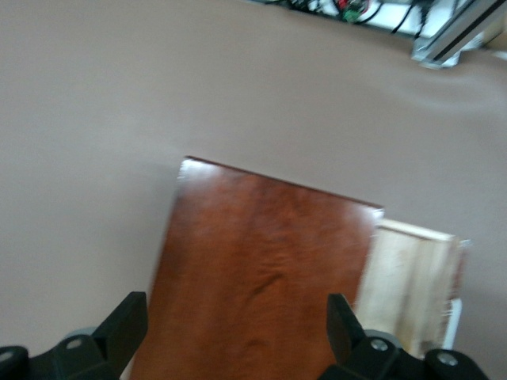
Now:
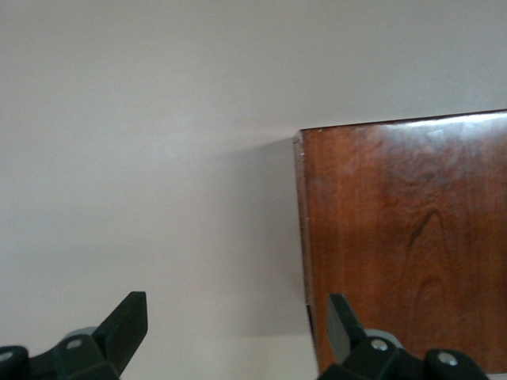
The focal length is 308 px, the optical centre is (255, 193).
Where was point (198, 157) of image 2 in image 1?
[128, 158]
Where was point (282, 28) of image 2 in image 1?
[243, 74]
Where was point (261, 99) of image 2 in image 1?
[203, 127]
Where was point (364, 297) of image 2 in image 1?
[190, 336]
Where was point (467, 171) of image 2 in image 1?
[322, 247]
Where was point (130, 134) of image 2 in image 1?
[76, 116]
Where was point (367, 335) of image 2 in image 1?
on the gripper
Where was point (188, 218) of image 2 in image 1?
[96, 210]
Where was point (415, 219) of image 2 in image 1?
[261, 276]
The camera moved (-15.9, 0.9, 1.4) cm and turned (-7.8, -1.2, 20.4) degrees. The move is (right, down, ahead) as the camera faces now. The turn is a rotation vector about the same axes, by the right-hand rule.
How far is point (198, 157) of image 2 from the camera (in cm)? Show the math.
Match in image 1: (128, 158)
Lens distortion: small
With the camera's turn undone = (128, 158) rotated by (7.8, 1.2, -20.4) degrees = (122, 162)
Parallax in x = 122 − 198 = -76 px
Pixels from centre = 122 − 255 = -133 px
Depth = (focal length × move right − pixels from centre × move ahead) ÷ parallax = (308 × (-15.9) − (-133) × 1.4) ÷ (-76) = (-4897.2 − (-186.2)) ÷ (-76) = -4711 ÷ (-76) = 62.0 cm
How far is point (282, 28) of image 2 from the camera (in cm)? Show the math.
Match in image 1: (243, 74)
Lens distortion: small
With the camera's turn undone = (243, 74) rotated by (7.8, 1.2, -20.4) degrees = (198, 36)
Parallax in x = 198 − 282 = -84 px
Pixels from centre = 198 − 255 = -57 px
Depth = (focal length × move right − pixels from centre × move ahead) ÷ parallax = (308 × (-15.9) − (-57) × 1.4) ÷ (-84) = (-4897.2 − (-79.8)) ÷ (-84) = -4817.4 ÷ (-84) = 57.3 cm
